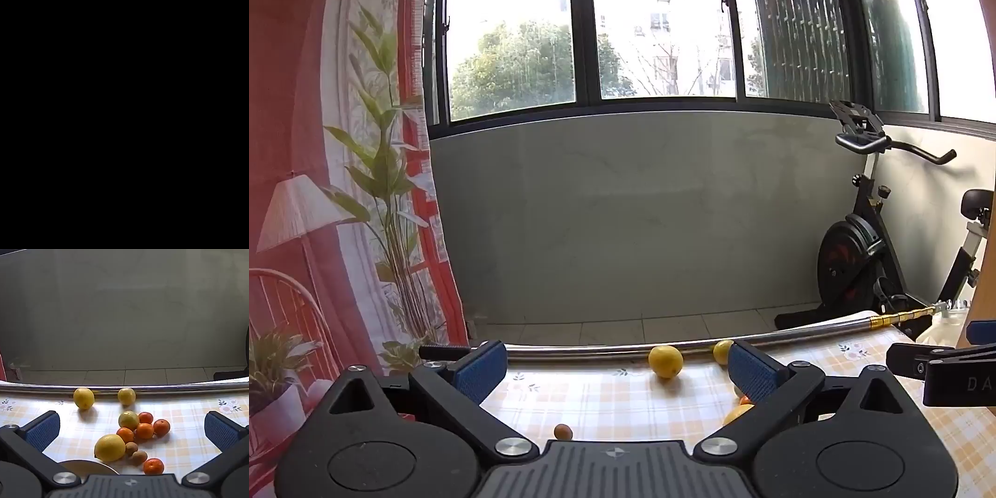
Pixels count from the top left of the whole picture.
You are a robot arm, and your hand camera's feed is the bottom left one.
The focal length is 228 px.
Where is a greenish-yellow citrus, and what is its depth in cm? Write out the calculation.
Location: (129, 420)
Endpoints: (119, 416), (139, 423)
Apparent size = sqrt((139 - 119)**2 + (423 - 416)**2) = 21 px
Actual size ~ 4.7 cm
Depth = focal length * actual size / apparent size = 228 * 4.7 / 21 = 51.0 cm
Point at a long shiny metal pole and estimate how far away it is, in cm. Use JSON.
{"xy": [163, 389], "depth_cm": 61.5}
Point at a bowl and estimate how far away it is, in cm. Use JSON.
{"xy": [87, 466], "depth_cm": 39.3}
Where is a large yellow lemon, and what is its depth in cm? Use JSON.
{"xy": [109, 447], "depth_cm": 40.8}
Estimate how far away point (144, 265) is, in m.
1.39
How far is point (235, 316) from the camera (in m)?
1.49
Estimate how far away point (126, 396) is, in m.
0.58
